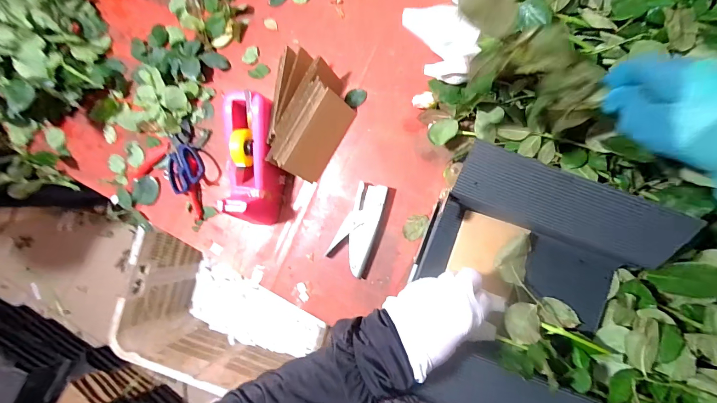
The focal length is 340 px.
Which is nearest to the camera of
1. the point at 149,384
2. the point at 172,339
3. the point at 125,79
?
the point at 125,79

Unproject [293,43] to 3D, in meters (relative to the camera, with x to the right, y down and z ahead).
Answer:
(-0.116, -0.282, 0.611)

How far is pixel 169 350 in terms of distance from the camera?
1.229m

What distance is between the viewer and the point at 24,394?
130.6 centimetres

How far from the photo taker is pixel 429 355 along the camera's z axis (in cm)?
31.7

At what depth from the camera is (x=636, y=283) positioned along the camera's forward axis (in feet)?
1.247

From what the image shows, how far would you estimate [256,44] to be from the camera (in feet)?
2.049

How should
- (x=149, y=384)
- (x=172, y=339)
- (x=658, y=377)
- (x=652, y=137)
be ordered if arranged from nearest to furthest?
(x=652, y=137) → (x=658, y=377) → (x=172, y=339) → (x=149, y=384)

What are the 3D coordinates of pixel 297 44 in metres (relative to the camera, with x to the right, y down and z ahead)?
(-0.109, -0.281, 0.611)

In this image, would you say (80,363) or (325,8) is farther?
(80,363)

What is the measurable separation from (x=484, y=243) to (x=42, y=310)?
1.939m

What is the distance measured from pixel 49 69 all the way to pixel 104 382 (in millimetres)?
1274

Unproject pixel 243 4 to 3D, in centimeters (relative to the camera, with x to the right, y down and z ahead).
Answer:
(-20.7, -35.7, 62.0)

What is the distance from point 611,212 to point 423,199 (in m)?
0.270

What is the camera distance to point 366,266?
22.26 inches

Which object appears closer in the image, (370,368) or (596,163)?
(370,368)

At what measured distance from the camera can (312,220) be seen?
58.3 cm

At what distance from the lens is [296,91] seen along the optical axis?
528 millimetres

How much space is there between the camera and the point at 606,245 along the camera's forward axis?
34.3cm

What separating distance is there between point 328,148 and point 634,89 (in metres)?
0.398

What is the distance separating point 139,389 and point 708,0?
1.909 m

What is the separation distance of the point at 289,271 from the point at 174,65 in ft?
1.397

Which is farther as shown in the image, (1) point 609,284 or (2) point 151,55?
(2) point 151,55
